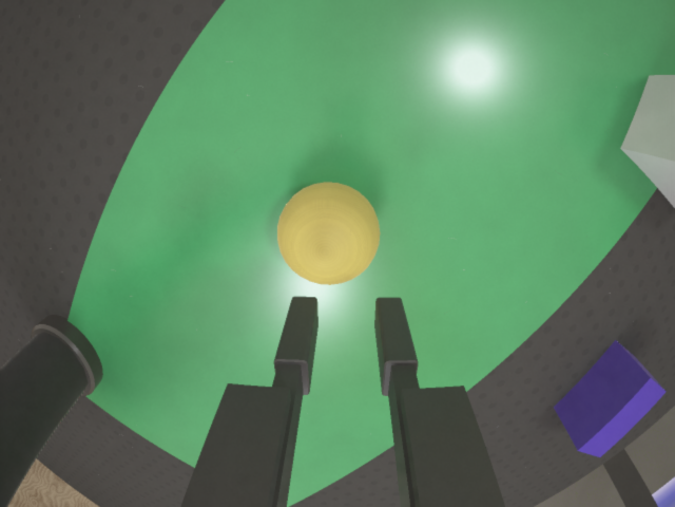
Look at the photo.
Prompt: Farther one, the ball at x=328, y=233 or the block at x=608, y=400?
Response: The block

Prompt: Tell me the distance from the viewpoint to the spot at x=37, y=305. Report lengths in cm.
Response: 26.3 cm

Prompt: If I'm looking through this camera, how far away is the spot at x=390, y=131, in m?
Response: 0.198 m

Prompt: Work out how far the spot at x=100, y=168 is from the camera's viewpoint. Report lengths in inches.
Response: 8.3 in

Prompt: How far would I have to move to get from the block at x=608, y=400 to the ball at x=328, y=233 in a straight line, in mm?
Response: 292 mm

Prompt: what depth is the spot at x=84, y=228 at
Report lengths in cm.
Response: 23.0 cm

